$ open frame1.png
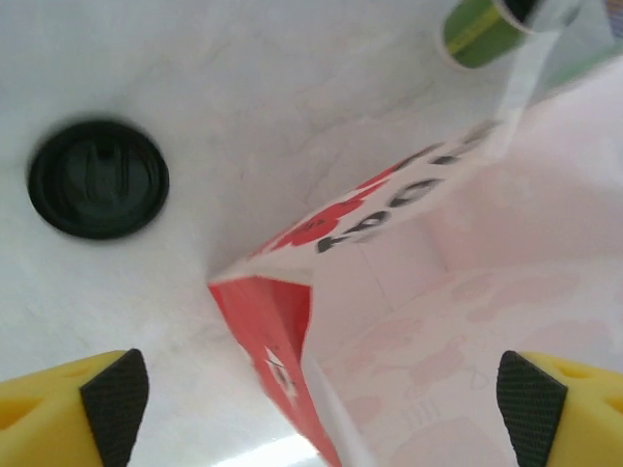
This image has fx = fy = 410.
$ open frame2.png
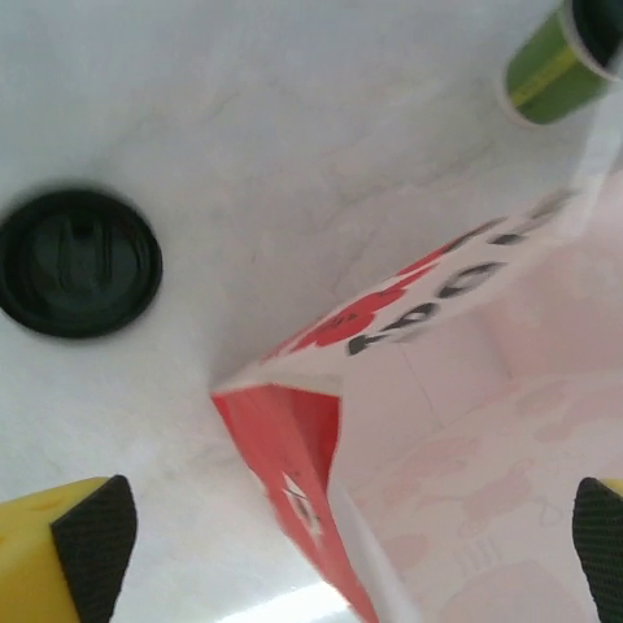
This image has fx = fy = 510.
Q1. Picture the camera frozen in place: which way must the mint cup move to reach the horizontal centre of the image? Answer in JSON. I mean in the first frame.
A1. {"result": "left"}

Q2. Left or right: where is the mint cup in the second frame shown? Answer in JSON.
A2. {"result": "right"}

